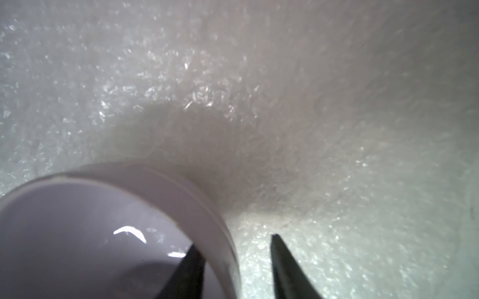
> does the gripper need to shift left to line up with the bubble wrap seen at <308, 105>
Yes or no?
No.
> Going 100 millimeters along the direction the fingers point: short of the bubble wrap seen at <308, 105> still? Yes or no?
No.
